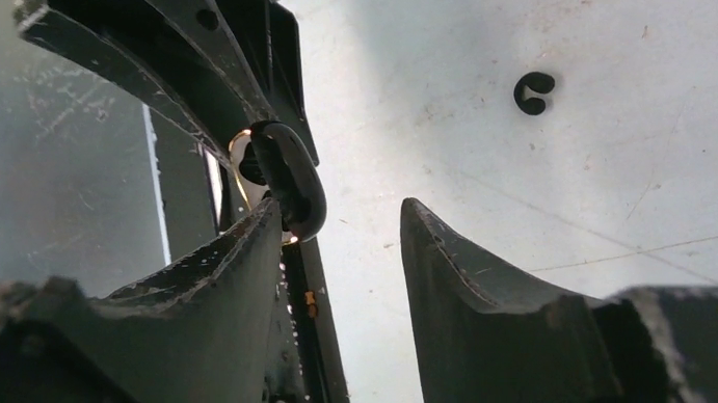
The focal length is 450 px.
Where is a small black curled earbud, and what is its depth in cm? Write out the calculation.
Location: (537, 81)
Opposite edges: (524, 112), (541, 72)
Apparent span = sqrt((541 - 524)^2 + (112 - 72)^2) = 43 px
Physical span ≈ 2.5 cm
Depth = focal length * physical span / apparent span = 450 * 2.5 / 43 = 26.2 cm
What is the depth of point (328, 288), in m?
0.341
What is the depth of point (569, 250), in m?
0.269
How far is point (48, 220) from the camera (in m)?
0.499
